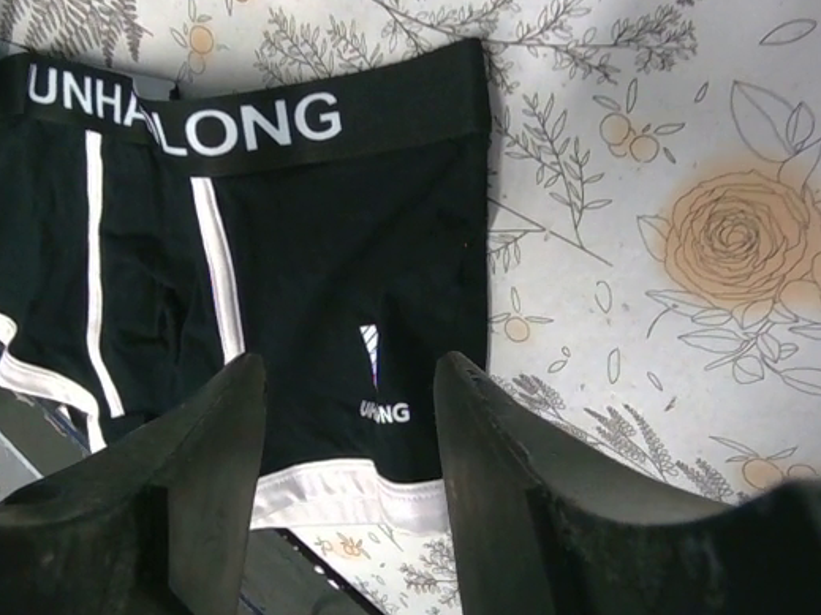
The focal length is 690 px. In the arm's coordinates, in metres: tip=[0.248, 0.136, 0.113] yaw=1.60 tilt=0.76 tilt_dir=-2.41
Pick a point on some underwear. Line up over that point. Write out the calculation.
Underwear: at (288, 225)
Spot straight below the gripper: (517, 247)
Gap right in the image ≈ -0.089 m
Gap up in the image ≈ 0.000 m
Image right, in the arm's axes = (cos(yaw), sin(yaw)) = (cos(1.60), sin(1.60)) = (-0.029, 1.000)
Image up, in the arm's axes = (-sin(yaw), cos(yaw)) = (-1.000, -0.029)
Move = gap right × image right + gap up × image up = -0.089 × (-0.029, 1.000) + 0.000 × (-1.000, -0.029) = (0.003, -0.089) m
New position = tip + move = (0.248, 0.136) + (0.003, -0.089) = (0.251, 0.047) m
Length of the move = √(0.003² + (-0.089)²) = 0.089 m
Already lined up (within 0.02 m)? 0.089 ≥ 0.02, so no
